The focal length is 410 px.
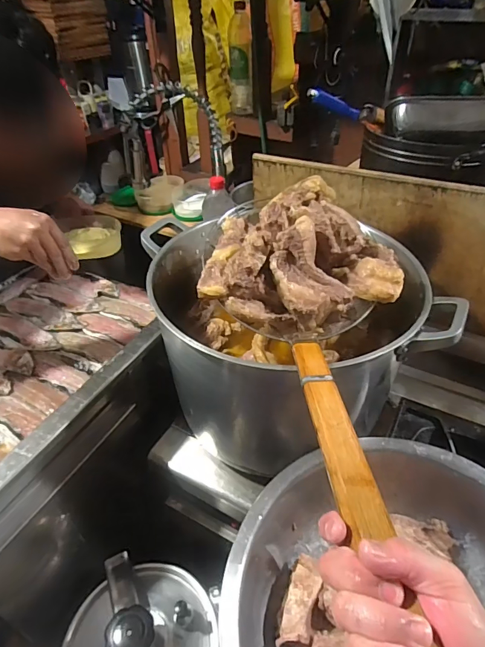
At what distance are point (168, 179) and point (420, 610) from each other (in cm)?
155.3

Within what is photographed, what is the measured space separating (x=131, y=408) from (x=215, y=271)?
0.368 m

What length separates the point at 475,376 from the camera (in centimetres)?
88.2

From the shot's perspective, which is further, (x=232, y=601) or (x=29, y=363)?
(x=29, y=363)

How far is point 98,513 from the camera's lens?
2.657 ft

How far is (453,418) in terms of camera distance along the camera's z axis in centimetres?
85.7

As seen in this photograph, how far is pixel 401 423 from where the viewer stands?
84.6 cm

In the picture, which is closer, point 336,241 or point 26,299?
point 336,241

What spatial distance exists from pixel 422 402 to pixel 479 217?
1.285ft

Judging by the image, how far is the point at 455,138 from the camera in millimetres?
800

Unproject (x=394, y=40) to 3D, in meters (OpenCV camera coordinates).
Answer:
(0.357, -0.667, 0.966)

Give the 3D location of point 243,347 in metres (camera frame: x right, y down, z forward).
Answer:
(0.001, 0.041, 0.705)

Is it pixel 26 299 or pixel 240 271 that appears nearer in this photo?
pixel 240 271

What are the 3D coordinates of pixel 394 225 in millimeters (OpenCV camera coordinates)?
(300, -193, 814)

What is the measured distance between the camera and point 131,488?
874 millimetres

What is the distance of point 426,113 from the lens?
712 mm

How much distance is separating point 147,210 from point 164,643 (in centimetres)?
114.6

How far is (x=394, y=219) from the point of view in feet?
2.650

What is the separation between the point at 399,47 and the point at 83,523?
125.7 cm

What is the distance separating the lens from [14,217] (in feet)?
2.195

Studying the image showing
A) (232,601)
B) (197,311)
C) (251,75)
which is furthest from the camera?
(251,75)

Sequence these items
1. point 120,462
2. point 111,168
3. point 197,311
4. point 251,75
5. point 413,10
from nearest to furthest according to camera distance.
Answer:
point 197,311
point 120,462
point 413,10
point 251,75
point 111,168

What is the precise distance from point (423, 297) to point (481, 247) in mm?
241
